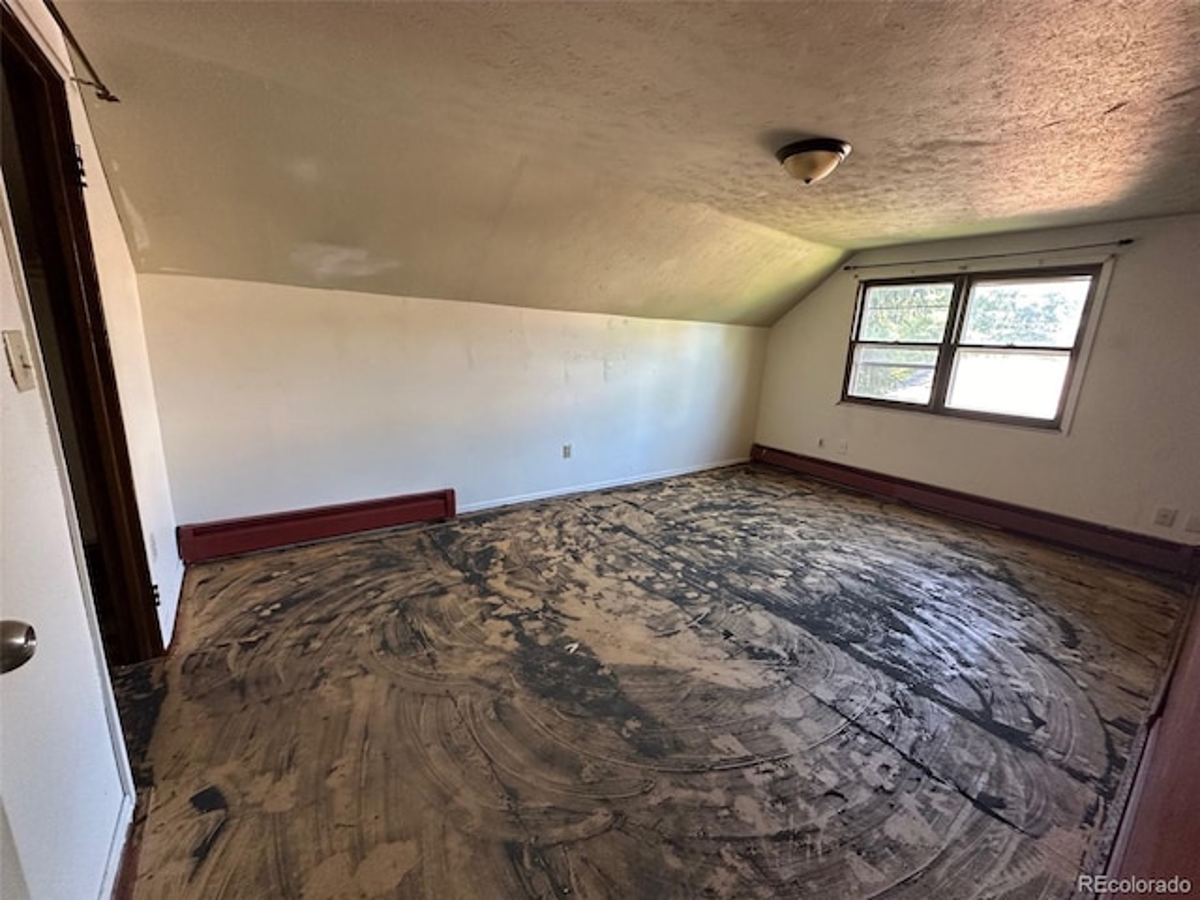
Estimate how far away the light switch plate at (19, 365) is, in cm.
91.1
